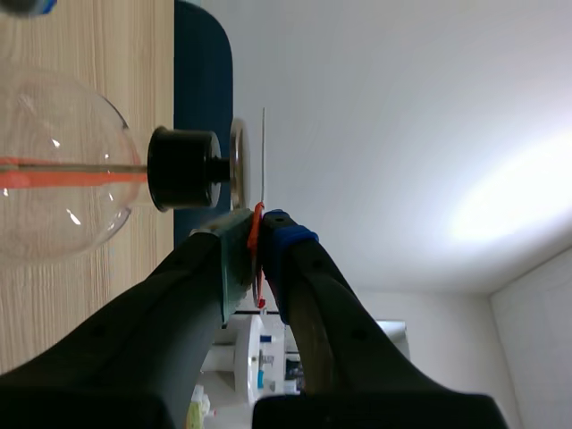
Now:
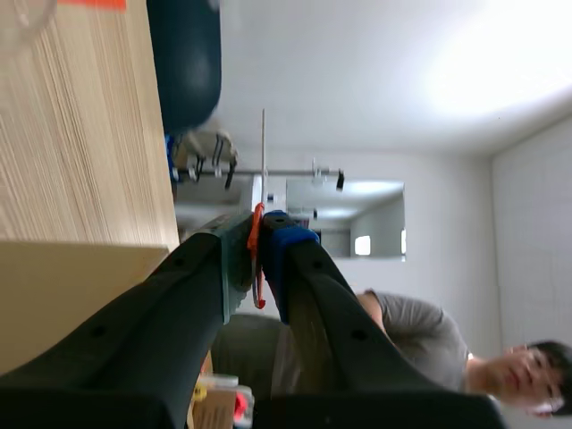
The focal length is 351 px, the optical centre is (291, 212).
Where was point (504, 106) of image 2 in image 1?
[492, 248]
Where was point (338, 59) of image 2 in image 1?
[333, 208]
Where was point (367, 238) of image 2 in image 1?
hidden
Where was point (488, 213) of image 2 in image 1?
[498, 355]
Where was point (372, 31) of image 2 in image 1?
[362, 186]
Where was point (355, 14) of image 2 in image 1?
[346, 173]
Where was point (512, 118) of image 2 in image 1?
[502, 258]
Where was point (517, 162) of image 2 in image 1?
[516, 300]
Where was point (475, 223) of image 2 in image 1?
[486, 368]
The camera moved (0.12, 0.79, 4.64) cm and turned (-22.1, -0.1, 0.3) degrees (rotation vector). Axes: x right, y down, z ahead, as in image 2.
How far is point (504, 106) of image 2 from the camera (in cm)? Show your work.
Match in image 1: (492, 248)
Lens distortion: small
Corrected for the turn = (492, 248) rotated by (22.1, 0.1, -0.3) degrees = (500, 109)
Shift in x = 500 − 504 = -4 px, too small to triangulate
Estimated depth ≈ 179.7 cm
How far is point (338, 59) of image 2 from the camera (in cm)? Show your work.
Match in image 1: (333, 208)
Lens distortion: small
Corrected for the turn = (333, 208) rotated by (22.1, 0.1, -0.3) degrees = (337, 65)
Shift in y = 65 − 59 = 6 px, too small to triangulate
Estimated depth ≈ 146.9 cm
